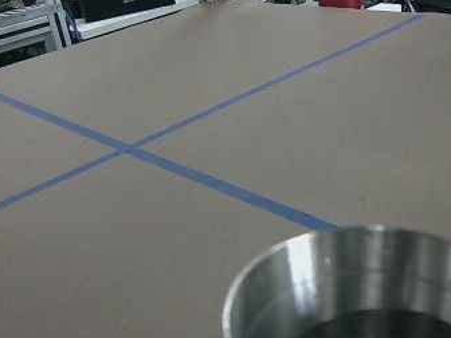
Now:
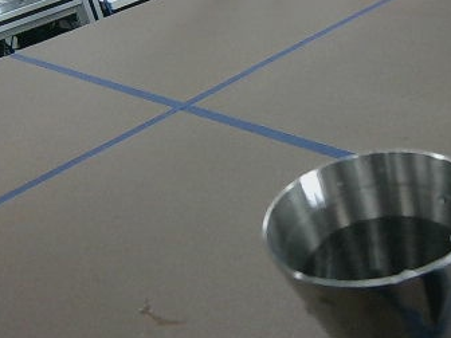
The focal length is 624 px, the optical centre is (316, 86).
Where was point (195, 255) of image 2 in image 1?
[110, 329]
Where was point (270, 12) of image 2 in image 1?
[236, 51]
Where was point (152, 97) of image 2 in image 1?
[97, 136]
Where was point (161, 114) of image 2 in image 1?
[103, 156]
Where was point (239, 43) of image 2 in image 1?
[199, 82]
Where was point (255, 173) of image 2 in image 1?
[194, 231]
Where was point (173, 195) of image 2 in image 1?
[99, 252]
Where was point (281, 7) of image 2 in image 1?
[248, 46]
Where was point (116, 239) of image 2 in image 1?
[25, 303]
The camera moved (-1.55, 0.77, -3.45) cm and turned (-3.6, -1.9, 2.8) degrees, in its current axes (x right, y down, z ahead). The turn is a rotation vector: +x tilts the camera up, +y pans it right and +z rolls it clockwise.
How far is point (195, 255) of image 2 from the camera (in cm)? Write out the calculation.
In image 1: (110, 329)
Lens distortion: small
Corrected for the turn = (110, 329) rotated by (3.6, 1.9, -2.8) degrees = (148, 292)
Shift in x = 148 − 195 = -47 px
Pixels from centre = 148 − 316 = -168 px
Depth = (focal length × move right − pixels from centre × move ahead) ÷ shift = (624 × (-1.55) − (-168) × (-3.45)) ÷ (-47) = (-967.2 − 579.6) ÷ (-47) = -1546.8 ÷ (-47) = 32.9 cm
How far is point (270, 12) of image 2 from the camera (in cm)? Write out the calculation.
In image 1: (236, 51)
Lens distortion: small
Corrected for the turn = (236, 51) rotated by (3.6, 1.9, -2.8) degrees = (254, 15)
Shift in x = 254 − 270 = -16 px
Pixels from centre = 254 − 316 = -62 px
Depth = (focal length × move right − pixels from centre × move ahead) ÷ shift = (624 × (-1.55) − (-62) × (-3.45)) ÷ (-16) = (-967.2 − 213.9) ÷ (-16) = -1181.1 ÷ (-16) = 73.8 cm
